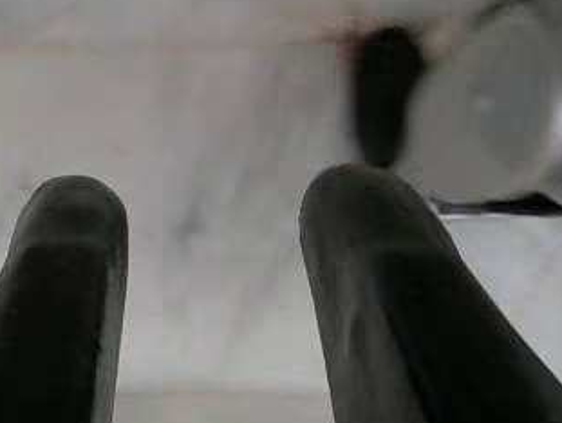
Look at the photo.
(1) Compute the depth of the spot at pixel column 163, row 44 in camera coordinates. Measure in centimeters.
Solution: 61.8
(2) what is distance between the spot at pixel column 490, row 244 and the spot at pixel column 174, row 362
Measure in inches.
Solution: 11.6
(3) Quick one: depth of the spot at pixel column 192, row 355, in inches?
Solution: 26.4
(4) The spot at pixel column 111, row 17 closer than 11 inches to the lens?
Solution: no
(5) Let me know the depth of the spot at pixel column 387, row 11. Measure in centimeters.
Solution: 62.3
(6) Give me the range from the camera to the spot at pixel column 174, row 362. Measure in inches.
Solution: 26.4
